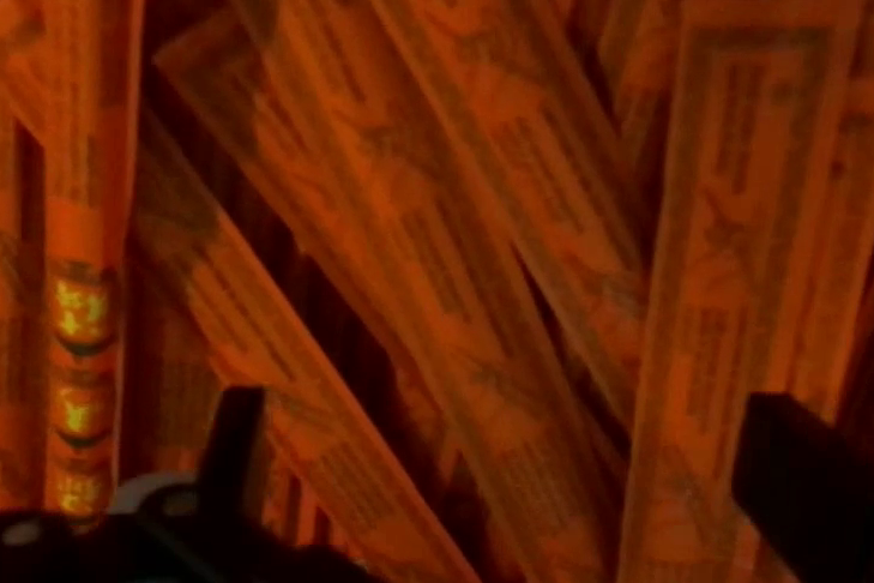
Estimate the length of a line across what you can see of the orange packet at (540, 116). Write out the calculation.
Physical size ~ 2.6 cm
Edge pixels: (458, 162), (590, 90)
Size in pixels = sqrt((590 - 458)**2 + (162 - 90)**2) = 150 px
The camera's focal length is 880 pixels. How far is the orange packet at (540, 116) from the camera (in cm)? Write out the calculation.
Depth = focal length * physical size / size in pixels = 880 * 2.6 / 150 = 15.3 cm
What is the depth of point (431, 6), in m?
0.148
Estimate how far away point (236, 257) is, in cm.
17.7
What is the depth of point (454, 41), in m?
0.150
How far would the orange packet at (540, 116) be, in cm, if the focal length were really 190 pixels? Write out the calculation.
Depth = focal length * physical size / size in pixels = 190 * 2.6 / 150 = 3.3 cm
